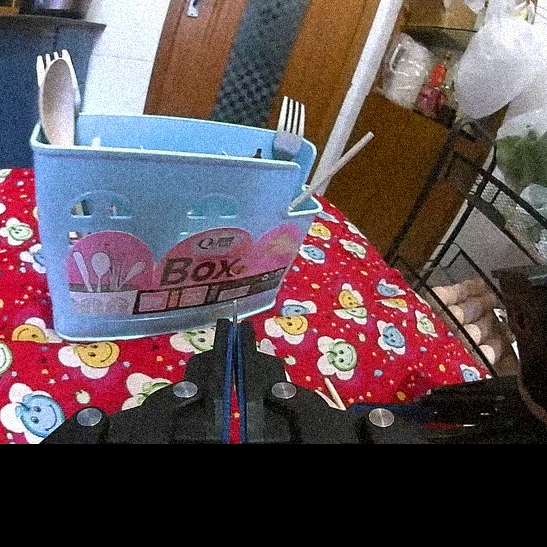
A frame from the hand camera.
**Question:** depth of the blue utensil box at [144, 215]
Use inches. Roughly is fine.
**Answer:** 6

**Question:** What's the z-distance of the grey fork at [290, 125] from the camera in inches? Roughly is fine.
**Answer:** 10

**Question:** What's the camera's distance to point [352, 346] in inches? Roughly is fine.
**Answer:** 10

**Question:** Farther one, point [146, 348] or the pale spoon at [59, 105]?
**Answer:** point [146, 348]

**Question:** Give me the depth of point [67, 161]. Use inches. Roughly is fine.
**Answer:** 4

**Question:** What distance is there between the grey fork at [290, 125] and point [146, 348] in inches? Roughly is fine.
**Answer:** 8

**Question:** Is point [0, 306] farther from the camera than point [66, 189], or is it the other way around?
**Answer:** point [0, 306]

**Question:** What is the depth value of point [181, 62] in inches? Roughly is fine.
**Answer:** 45

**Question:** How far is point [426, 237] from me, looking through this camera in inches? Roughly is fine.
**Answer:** 33

